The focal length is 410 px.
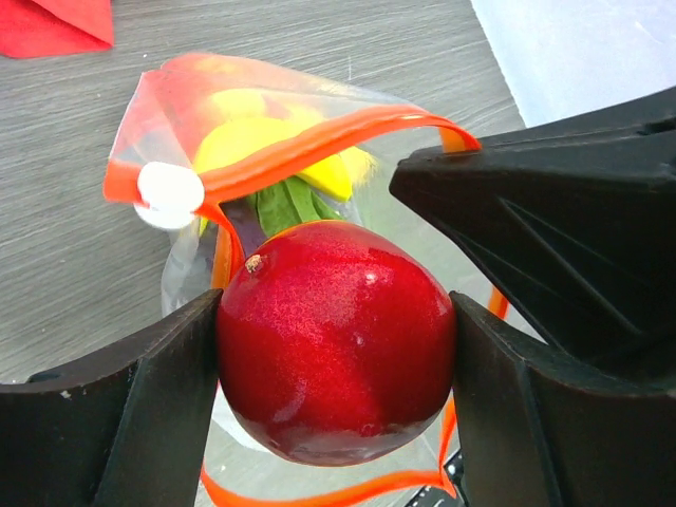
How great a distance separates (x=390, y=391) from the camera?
4.13 inches

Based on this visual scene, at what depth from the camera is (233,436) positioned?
11.97 inches

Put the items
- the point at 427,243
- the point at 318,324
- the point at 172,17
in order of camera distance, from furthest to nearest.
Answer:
the point at 427,243 → the point at 172,17 → the point at 318,324

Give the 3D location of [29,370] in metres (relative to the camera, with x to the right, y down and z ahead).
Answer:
(-0.192, 0.071, 0.254)

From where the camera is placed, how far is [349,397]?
0.102 metres

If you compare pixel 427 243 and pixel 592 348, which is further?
pixel 427 243

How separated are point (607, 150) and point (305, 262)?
0.075 m

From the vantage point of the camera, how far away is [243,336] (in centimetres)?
10.7

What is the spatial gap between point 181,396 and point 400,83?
42.3cm

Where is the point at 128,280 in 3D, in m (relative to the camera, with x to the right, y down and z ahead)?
(-0.148, 0.018, 0.289)

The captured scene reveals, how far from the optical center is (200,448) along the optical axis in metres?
0.116

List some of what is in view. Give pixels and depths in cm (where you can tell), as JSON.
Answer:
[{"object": "round red fruit", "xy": [338, 306], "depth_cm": 10.4}, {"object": "zip-top bag", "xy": [202, 117]}]

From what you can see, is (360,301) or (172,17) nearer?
(360,301)

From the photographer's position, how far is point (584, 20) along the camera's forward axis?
0.484 m

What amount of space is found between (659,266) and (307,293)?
3.23 inches

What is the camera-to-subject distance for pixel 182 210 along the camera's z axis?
0.104 m

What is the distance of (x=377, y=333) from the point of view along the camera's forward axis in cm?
10.4

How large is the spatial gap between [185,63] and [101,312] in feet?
0.661
